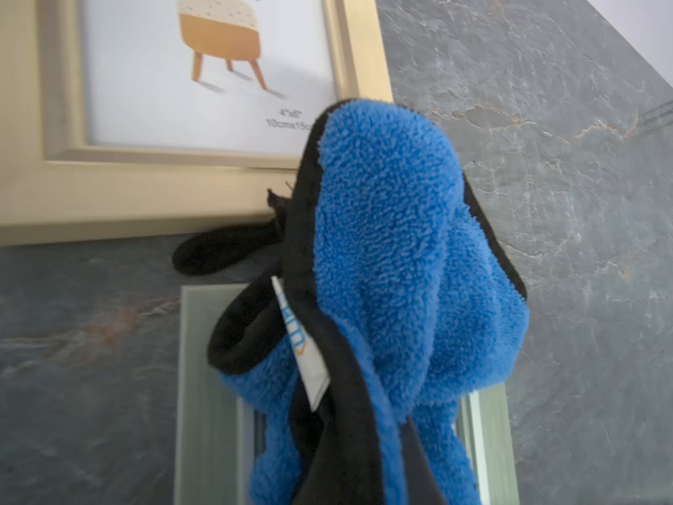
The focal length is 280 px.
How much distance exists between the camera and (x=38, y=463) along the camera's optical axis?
0.296ft

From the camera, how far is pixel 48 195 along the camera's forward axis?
3.27 inches

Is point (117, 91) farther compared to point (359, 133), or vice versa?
point (117, 91)

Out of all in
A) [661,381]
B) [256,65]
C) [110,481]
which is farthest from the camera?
[661,381]

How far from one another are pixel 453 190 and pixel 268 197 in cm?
6.6

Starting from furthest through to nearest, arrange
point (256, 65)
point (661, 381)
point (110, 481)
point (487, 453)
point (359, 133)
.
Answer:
point (661, 381)
point (487, 453)
point (256, 65)
point (110, 481)
point (359, 133)

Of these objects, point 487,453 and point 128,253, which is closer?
point 128,253

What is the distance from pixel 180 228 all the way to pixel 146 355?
0.04 metres

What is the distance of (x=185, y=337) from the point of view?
0.11 metres

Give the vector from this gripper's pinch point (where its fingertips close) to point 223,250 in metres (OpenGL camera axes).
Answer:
(-0.052, 0.050, -0.020)

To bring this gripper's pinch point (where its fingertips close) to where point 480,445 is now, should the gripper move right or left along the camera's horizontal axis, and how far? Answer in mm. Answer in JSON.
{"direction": "right", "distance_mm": 71}

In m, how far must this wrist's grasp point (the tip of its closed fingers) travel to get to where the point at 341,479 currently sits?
0.05

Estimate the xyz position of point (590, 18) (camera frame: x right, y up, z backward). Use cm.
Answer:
(29.8, 25.7, -30.4)

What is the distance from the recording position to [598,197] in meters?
0.25

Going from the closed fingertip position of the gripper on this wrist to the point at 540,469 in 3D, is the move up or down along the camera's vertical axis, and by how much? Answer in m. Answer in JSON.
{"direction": "down", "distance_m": 0.078}

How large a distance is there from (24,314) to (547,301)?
0.876 feet

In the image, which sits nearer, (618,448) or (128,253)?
(128,253)

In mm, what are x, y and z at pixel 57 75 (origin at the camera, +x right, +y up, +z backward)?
(-83, 50, -91)

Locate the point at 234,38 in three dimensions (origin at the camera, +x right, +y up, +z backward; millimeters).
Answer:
(-42, 83, -120)

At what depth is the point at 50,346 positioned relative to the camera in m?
0.10

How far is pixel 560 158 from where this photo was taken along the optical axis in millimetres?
230

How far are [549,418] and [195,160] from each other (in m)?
0.24

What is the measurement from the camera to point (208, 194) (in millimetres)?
99

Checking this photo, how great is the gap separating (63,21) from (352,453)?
141 millimetres

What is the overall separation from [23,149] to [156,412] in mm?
83

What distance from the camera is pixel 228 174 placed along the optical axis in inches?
4.07

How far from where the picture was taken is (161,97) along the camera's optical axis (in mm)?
105
